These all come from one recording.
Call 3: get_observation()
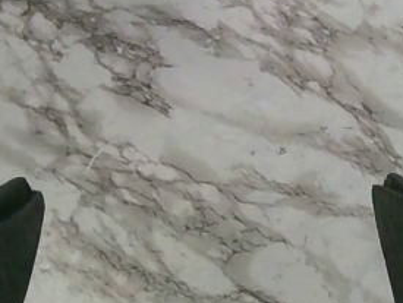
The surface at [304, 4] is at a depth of 0.583 m.
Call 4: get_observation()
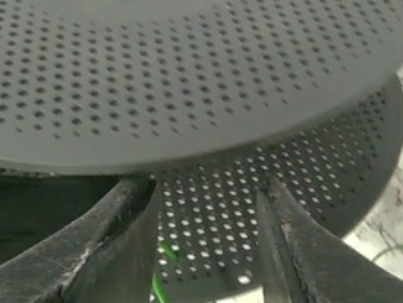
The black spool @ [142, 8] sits 0.172 m from the camera.
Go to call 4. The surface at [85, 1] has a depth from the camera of 0.176 m.
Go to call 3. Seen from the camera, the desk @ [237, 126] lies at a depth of 0.508 m.
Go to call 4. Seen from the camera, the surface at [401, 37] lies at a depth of 0.153 m.
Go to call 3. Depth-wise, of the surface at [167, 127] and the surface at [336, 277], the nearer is the surface at [336, 277].
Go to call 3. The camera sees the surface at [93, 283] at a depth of 0.439 m.
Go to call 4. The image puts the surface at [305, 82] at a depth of 0.143 m.
